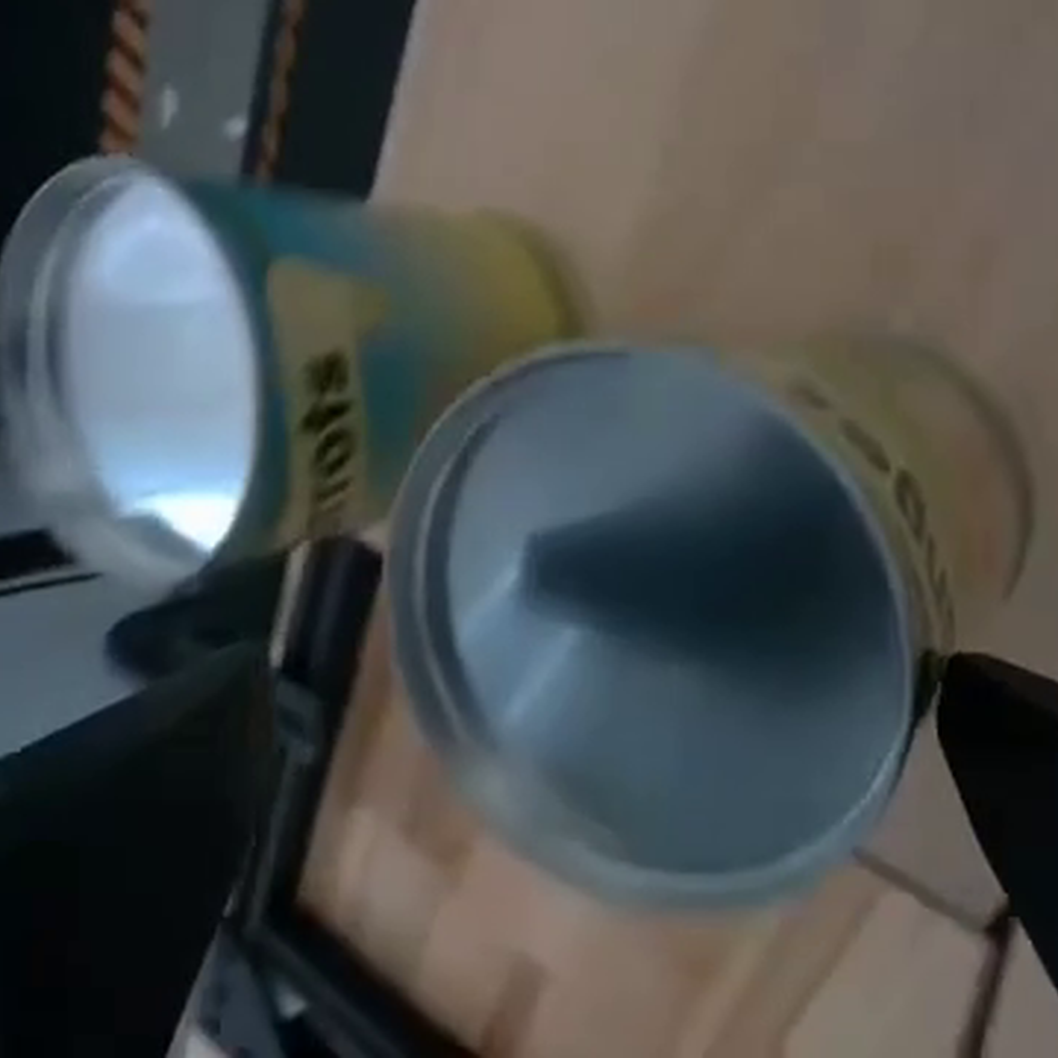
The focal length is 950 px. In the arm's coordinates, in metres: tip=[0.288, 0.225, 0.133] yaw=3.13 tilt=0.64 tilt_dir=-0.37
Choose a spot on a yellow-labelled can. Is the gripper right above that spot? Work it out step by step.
Yellow-labelled can: at (659, 612)
Where the gripper would land: (634, 705)
Offset right in the picture ≈ 0.004 m
Offset up in the picture ≈ 0.012 m
Picture right, in the arm's axes = (cos(yaw), sin(yaw)) = (cos(3.13), sin(3.13)) = (-1.000, 0.012)
Picture up, in the arm's axes = (-sin(yaw), cos(yaw)) = (-0.012, -1.000)
Move = offset right × picture right + offset up × picture up = 0.004 × (-1.000, 0.012) + 0.012 × (-0.012, -1.000) = (-0.004, -0.012) m
Target = tip + move = (0.288, 0.225) + (-0.004, -0.012) = (0.284, 0.213) m
Distance to move = √((-0.004)² + (-0.012)²) = 0.013 m
Lined up (within 0.02 m)? 0.013 < 0.02, so yes
